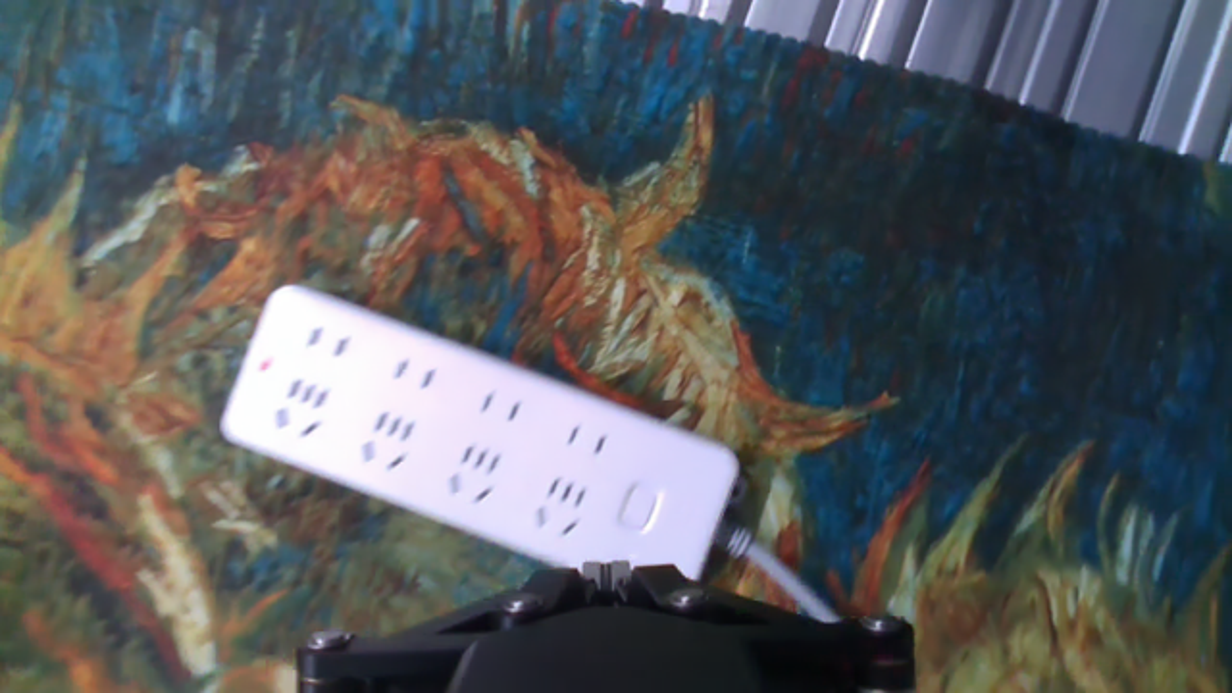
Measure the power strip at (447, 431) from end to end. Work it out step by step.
True span ≈ 22.8 cm
Opposite edges: (247, 355), (714, 533)
Apparent span = √((714 − 247)² + (533 − 355)²) = 500 px
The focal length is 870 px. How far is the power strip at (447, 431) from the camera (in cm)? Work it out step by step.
Distance from the camera = focal length × true span ÷ apparent span = 870 × 22.8 ÷ 500 = 39.7 cm
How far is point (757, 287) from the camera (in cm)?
42.1
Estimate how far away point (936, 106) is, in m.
0.420
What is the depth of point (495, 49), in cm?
42.6
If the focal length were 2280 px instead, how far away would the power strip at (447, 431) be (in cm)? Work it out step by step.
Distance from the camera = focal length × true span ÷ apparent span = 2280 × 22.8 ÷ 500 = 104.0 cm
